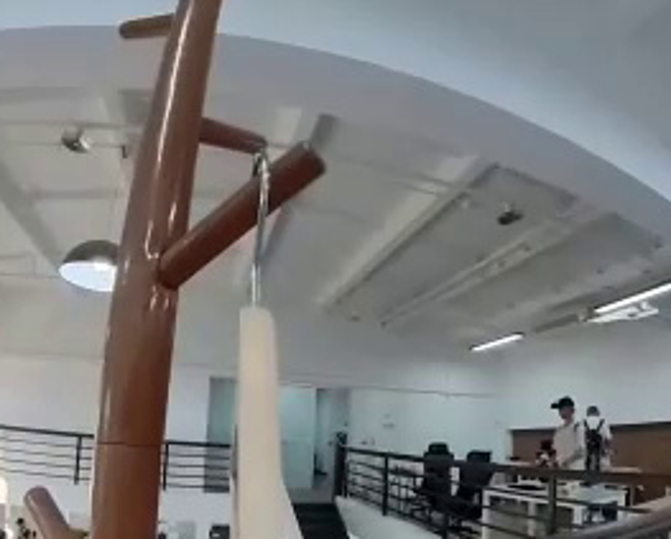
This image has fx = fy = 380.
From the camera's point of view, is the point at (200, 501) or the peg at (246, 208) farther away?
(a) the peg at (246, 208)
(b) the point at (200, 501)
b

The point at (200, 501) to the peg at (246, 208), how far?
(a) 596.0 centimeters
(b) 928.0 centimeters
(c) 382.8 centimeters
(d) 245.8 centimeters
a

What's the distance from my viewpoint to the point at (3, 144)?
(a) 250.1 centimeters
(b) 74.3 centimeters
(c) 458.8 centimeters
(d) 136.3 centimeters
a

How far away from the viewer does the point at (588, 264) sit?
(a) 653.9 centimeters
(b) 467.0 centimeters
b

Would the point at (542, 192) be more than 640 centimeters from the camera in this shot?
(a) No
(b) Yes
a

